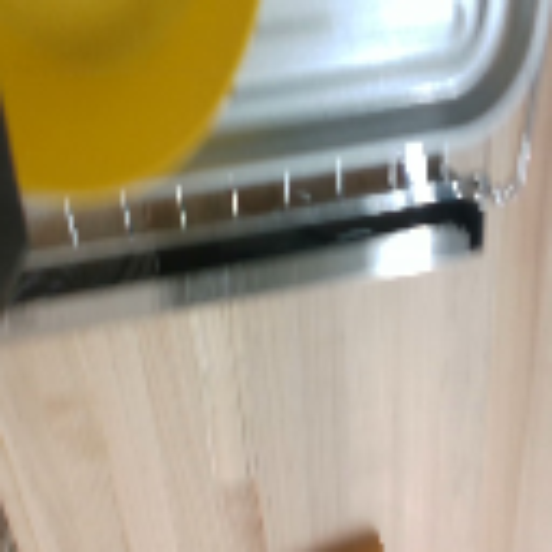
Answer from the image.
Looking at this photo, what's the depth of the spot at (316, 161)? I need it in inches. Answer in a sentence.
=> The distance from the camera to the spot at (316, 161) is 8.1 in.
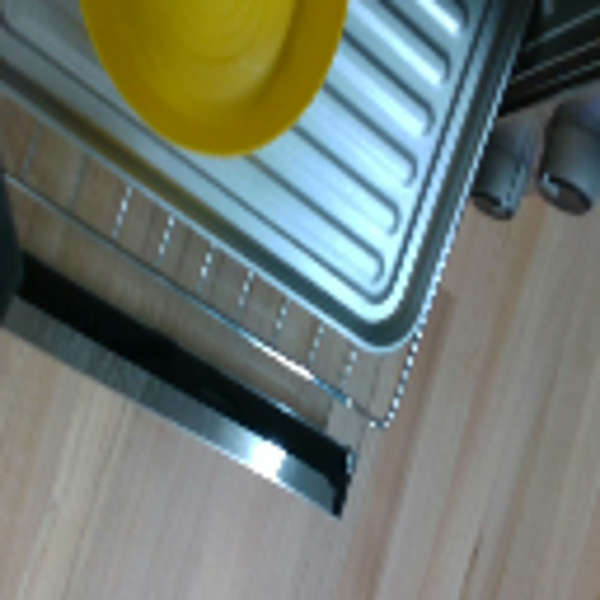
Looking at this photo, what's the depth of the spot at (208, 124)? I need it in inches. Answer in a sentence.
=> The distance from the camera to the spot at (208, 124) is 10.9 in.
